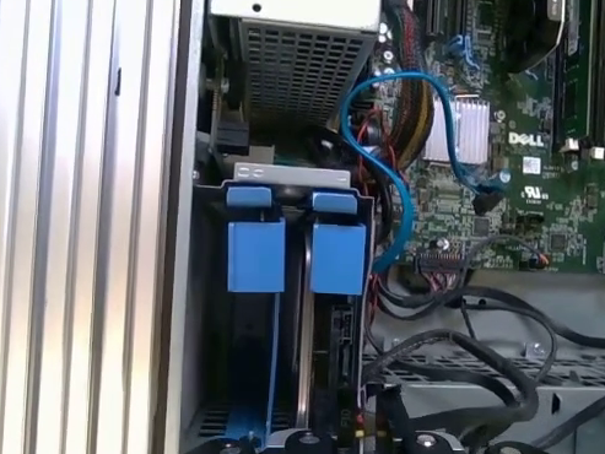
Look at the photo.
How much distance separates the camera from point (340, 172), in cm? Leave out the unit. Answer: 18.6
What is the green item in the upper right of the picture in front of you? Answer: A computer circuit board
How far away does point (585, 244) sit from the point where this was shot, in cm? Leave out the unit. Answer: 34.4
Camera-to-point (438, 376) range, in cm? Leave out the unit. Answer: 24.7
Estimate the camera's range to the power supply at (293, 58). Measure in cm. Leave out the unit. Answer: 20.9
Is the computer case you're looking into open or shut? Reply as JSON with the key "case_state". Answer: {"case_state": "open"}
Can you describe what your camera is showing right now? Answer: I see the inside of a desktop computer, with a green circuit board, blue-tabbed drive holders, a metal box with a vent grille and several cables, beside a ridged metallic surface on the left.
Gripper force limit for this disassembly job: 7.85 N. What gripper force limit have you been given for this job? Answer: 7.85 N
